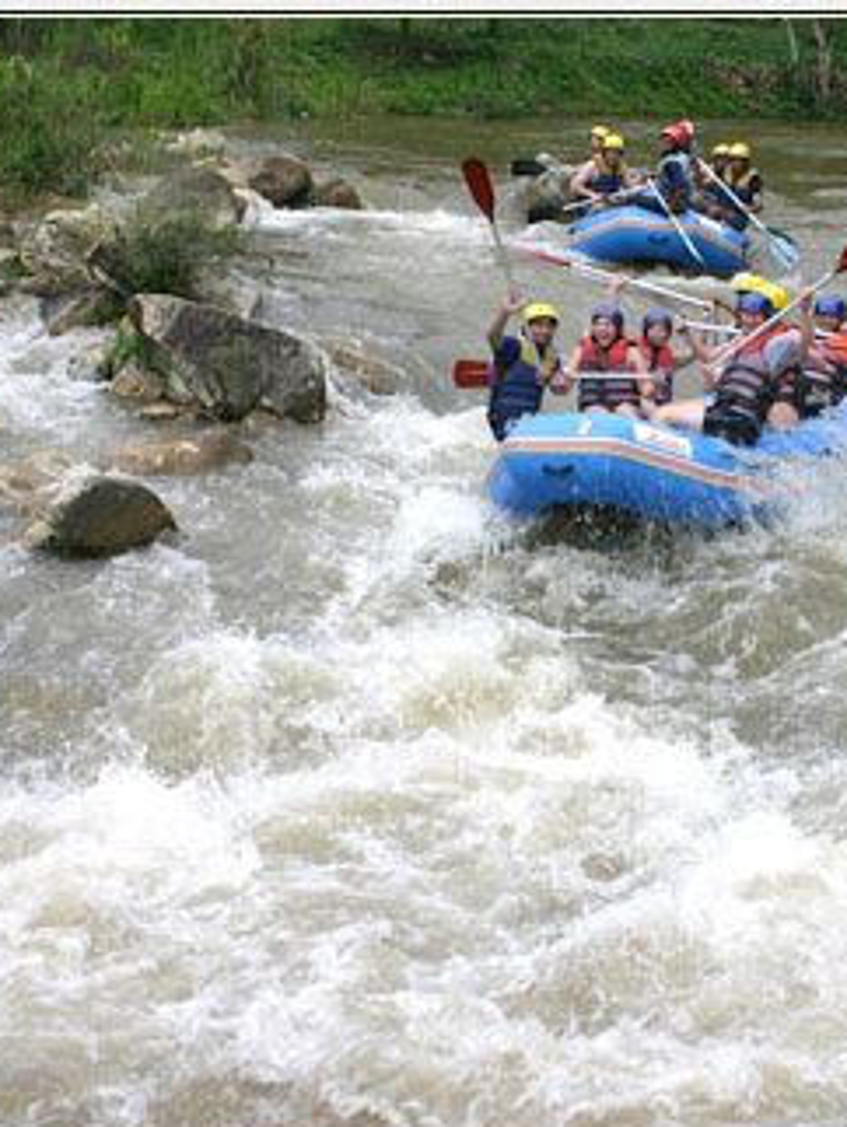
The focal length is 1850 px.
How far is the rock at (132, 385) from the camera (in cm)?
1163.3
